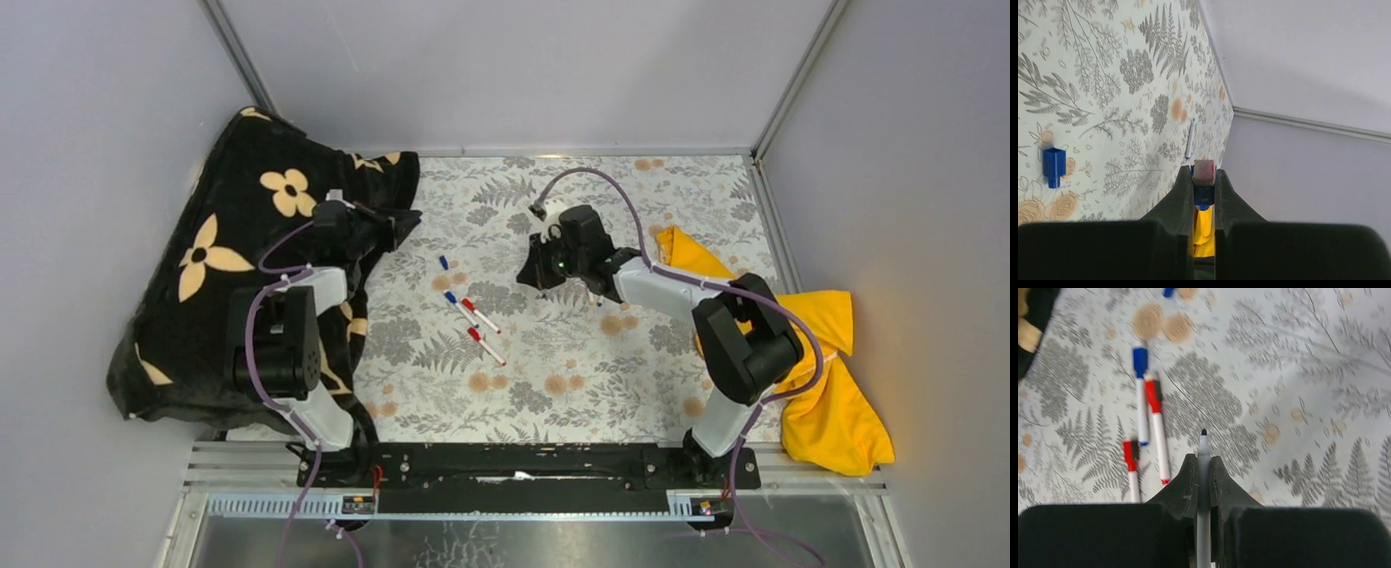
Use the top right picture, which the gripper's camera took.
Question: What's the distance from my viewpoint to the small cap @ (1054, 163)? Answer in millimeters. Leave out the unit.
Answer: 203

